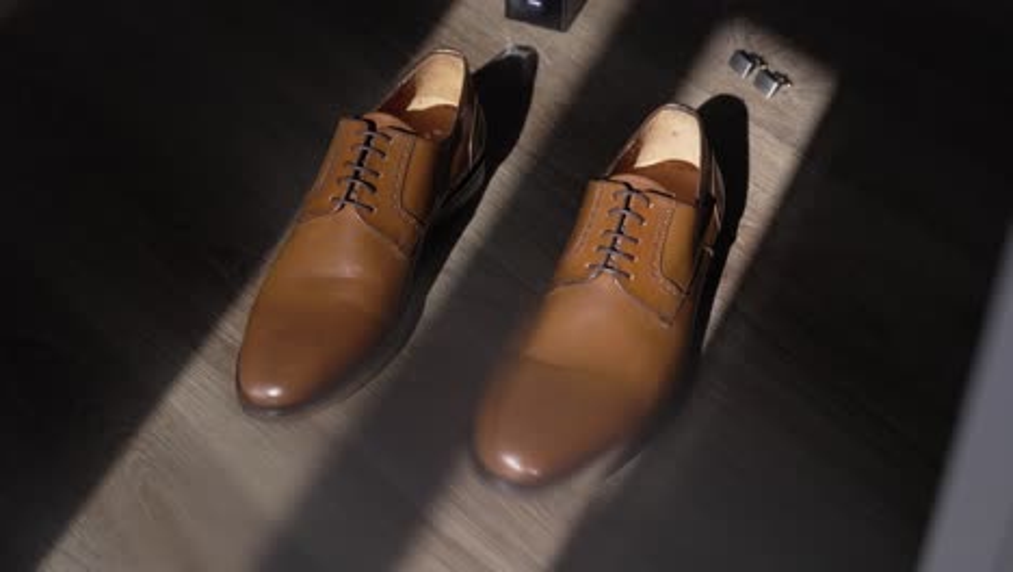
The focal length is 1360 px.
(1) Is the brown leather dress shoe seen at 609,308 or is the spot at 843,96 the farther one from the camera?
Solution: The spot at 843,96 is further.
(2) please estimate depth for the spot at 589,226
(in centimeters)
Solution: Its depth is about 91.1 centimetres.
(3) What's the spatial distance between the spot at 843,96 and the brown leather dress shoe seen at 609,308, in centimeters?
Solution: That's roughly 28.7 centimetres.
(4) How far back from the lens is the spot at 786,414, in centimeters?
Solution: Depth: 93.7 centimetres.
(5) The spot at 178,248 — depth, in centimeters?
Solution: Depth: 104.1 centimetres.
